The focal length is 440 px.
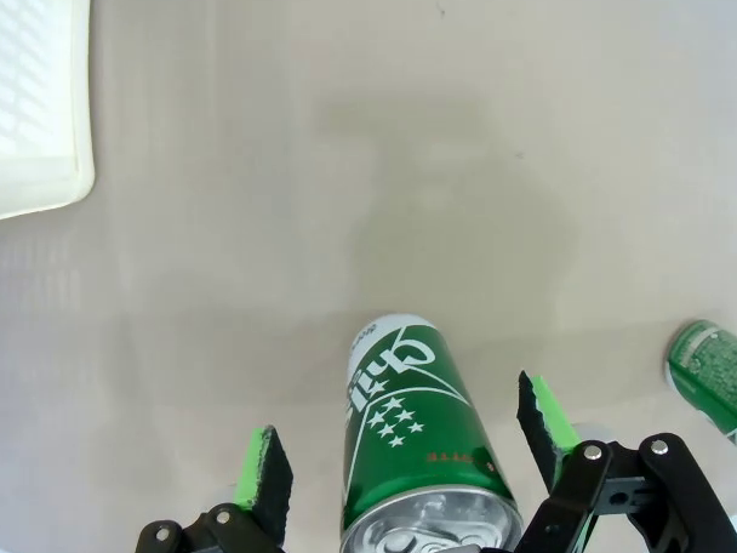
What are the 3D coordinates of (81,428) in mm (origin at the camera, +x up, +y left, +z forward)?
(-103, 195, 243)

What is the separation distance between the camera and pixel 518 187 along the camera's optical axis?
20.5 centimetres

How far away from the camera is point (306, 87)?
192mm

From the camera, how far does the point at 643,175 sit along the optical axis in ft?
0.666

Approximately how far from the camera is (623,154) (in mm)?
200

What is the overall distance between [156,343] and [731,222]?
14.07 inches

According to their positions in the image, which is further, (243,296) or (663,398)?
(663,398)

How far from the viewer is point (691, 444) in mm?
258

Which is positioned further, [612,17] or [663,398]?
[663,398]

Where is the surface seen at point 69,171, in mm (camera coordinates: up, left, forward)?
(53, 151, 182)

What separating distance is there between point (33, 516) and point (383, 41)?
18.21 inches

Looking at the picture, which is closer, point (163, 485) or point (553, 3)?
point (553, 3)

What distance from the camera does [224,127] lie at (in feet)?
0.642

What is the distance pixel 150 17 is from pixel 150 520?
1.083 feet

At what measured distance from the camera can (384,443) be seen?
116 millimetres

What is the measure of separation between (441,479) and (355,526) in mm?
24

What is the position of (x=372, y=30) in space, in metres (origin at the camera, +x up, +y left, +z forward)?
(0.115, -0.002, 0.185)

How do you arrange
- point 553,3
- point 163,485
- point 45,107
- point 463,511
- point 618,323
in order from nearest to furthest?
point 463,511, point 45,107, point 553,3, point 618,323, point 163,485

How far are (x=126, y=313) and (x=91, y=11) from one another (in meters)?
0.172

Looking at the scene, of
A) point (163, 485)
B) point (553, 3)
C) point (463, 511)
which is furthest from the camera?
point (163, 485)

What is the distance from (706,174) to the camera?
7.96 inches

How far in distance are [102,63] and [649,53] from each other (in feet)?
0.964

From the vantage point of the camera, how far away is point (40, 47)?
0.139 meters
